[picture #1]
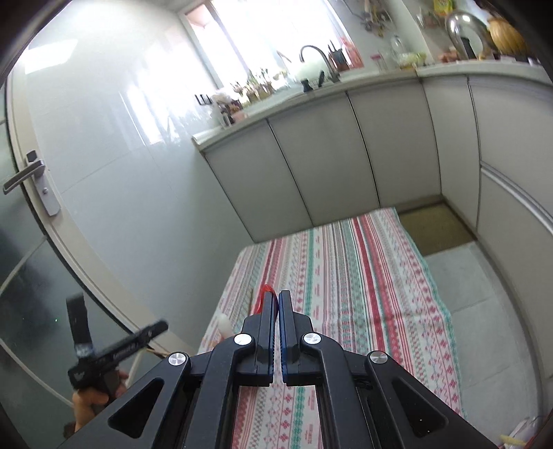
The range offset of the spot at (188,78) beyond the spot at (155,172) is 0.266 meters.
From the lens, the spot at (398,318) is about 0.370 meters away.
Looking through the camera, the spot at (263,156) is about 1.033 meters away.
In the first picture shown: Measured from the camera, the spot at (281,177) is 1.088 meters away.
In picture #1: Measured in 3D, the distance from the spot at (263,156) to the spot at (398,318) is 0.952 meters.
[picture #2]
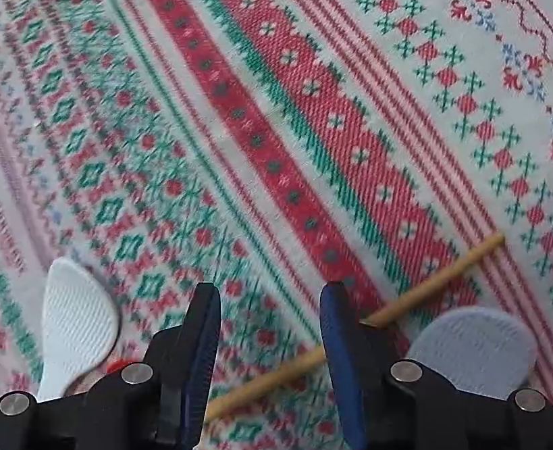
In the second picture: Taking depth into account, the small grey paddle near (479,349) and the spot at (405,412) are 0.069 meters apart.
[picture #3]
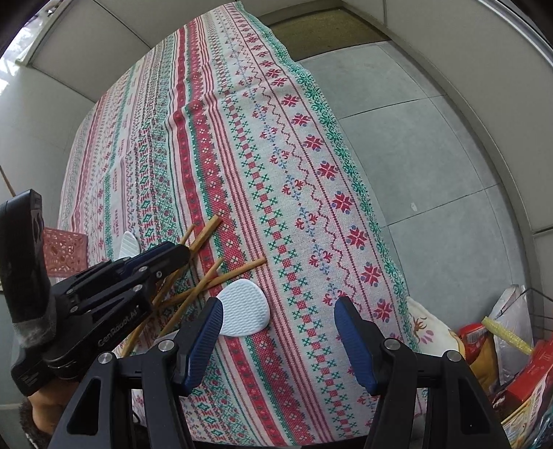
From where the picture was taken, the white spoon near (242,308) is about 0.171 meters away.
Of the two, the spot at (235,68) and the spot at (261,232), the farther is the spot at (235,68).
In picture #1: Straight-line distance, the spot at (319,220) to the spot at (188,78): 1.290 meters.
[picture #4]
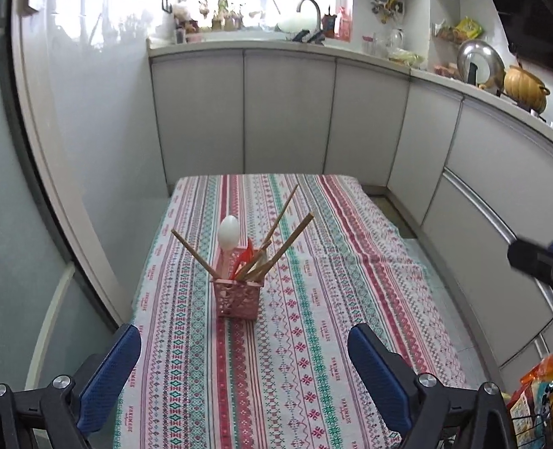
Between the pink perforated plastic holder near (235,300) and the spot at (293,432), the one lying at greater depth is the pink perforated plastic holder near (235,300).
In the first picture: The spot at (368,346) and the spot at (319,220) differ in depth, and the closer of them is the spot at (368,346).
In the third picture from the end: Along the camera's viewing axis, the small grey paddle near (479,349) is 0.131 meters out.
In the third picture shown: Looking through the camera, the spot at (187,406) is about 0.171 meters away.
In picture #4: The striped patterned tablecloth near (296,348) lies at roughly 0.378 meters from the camera.
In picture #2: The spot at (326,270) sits 0.146 meters from the camera.
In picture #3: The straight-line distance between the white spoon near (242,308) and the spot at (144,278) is 0.082 meters.
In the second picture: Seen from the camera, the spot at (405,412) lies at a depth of 0.078 meters.
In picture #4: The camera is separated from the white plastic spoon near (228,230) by 0.393 meters.
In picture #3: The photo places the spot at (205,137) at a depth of 0.223 meters.
